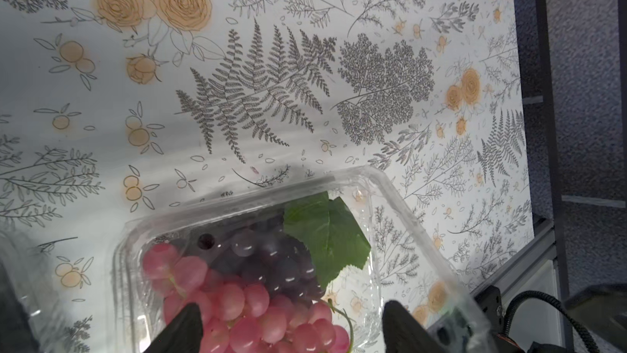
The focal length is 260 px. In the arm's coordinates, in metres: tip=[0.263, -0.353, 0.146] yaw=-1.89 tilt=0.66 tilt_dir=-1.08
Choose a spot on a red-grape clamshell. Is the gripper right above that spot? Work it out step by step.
Red-grape clamshell: at (410, 224)
Going straight down, the gripper lands at: (225, 245)
Error right in the picture ~ 0.229 m
Error up in the picture ~ -0.017 m, ignoring height (the point only appears above the landing spot because of the viewpoint)
Picture right, in the arm's axes = (cos(yaw), sin(yaw)) = (cos(-1.89), sin(-1.89)) = (-0.314, -0.949)
Picture up, in the arm's axes = (-sin(yaw), cos(yaw)) = (0.949, -0.314)
Move = error right * picture right + error up * picture up = 0.229 * (-0.314, -0.949) + (-0.017) * (0.949, -0.314) = (-0.088, -0.212) m
Goal = tip + move = (0.263, -0.353) + (-0.088, -0.212) = (0.175, -0.565) m
Distance to move = sqrt((-0.088)**2 + (-0.212)**2) = 0.230 m
Lined up (within 0.02 m)? 0.230 >= 0.02, so no
